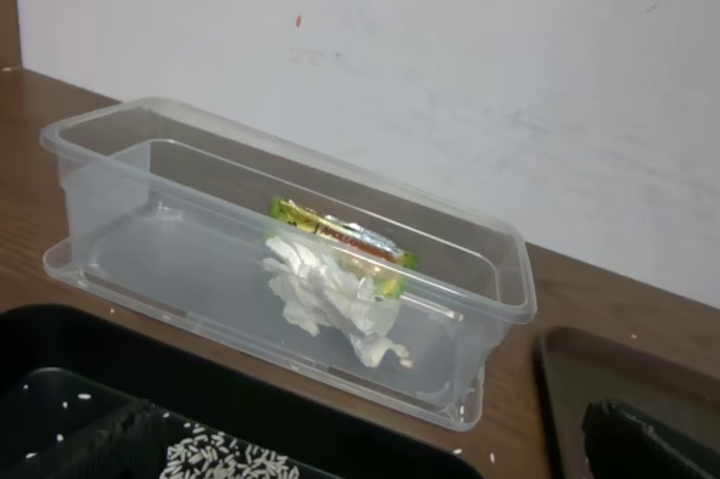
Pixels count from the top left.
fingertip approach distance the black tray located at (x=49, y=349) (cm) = 13.9
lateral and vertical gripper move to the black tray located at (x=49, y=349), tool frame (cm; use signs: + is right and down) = (-18.1, 8.7)
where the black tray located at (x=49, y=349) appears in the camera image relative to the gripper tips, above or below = above
